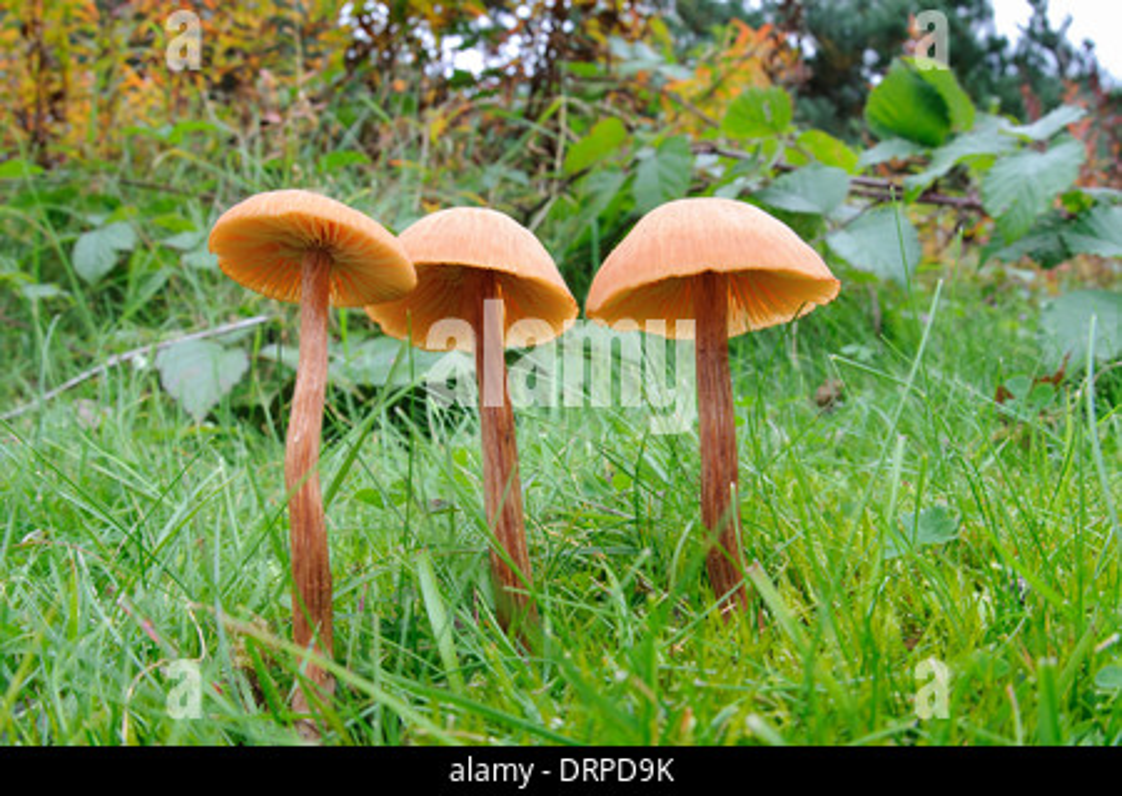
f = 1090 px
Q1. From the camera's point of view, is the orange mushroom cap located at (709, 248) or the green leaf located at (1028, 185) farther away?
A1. The green leaf

